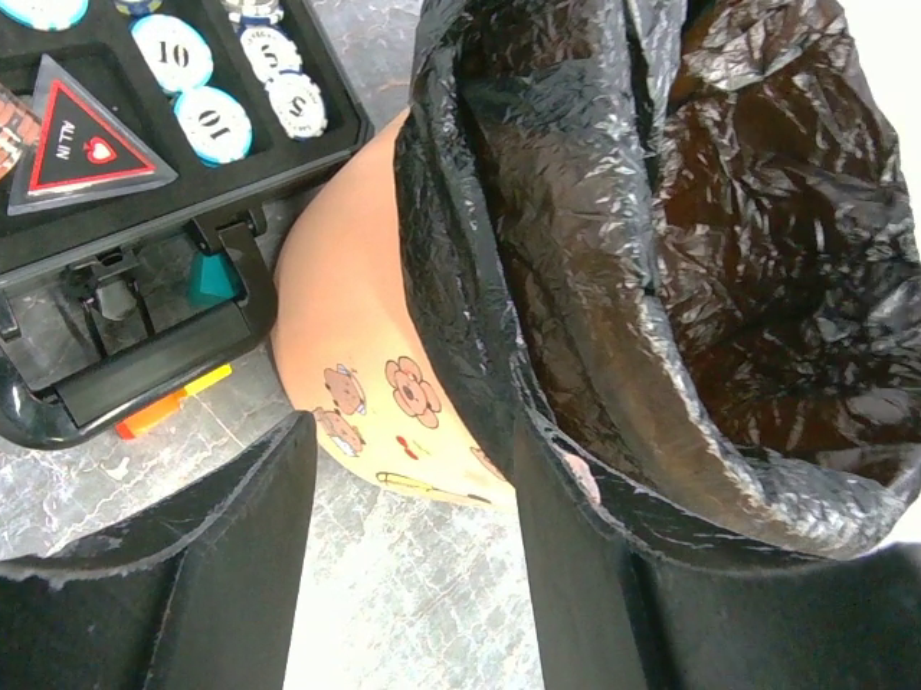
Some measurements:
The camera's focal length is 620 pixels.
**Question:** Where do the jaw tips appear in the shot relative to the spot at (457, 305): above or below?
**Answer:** below

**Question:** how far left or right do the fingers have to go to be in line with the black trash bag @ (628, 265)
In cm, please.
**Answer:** right: 5.1 centimetres

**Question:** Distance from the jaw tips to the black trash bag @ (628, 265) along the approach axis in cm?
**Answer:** 2.7 centimetres

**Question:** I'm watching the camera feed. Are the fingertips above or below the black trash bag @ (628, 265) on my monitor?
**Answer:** below

